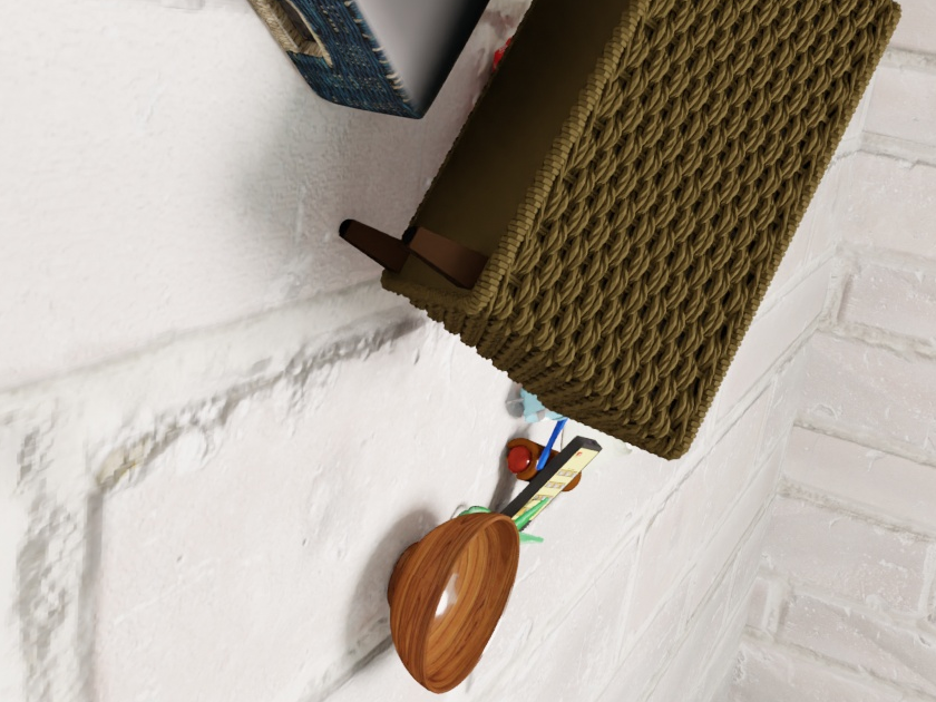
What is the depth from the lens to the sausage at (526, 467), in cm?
103.3
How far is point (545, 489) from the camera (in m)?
0.982
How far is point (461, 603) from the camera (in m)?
0.798
